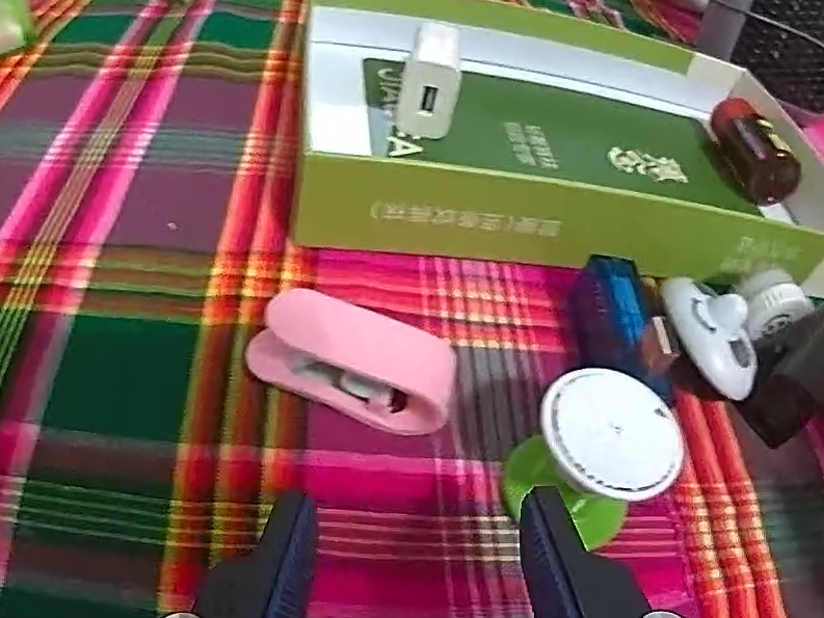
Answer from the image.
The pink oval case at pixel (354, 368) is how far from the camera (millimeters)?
I'd say 142mm.
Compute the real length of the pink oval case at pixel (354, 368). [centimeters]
I make the pink oval case at pixel (354, 368) about 4.7cm.
